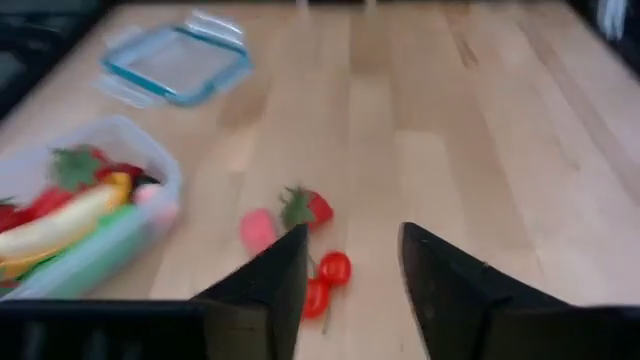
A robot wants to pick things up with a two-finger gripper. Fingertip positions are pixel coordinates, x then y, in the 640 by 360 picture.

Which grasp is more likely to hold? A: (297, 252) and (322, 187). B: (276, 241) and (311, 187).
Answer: A

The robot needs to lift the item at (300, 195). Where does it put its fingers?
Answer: [[301, 251], [308, 185]]

